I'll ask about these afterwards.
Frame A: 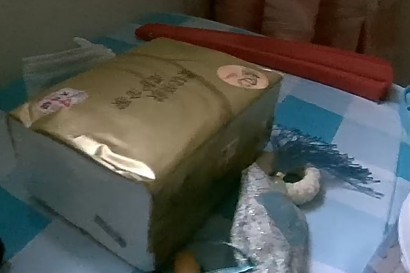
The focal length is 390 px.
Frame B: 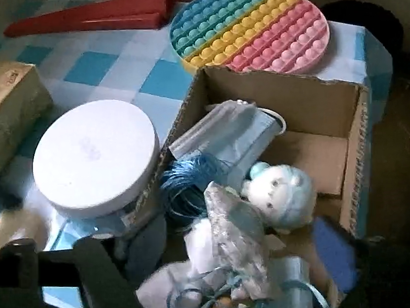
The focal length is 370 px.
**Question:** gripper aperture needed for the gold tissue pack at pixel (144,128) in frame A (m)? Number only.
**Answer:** 0.105

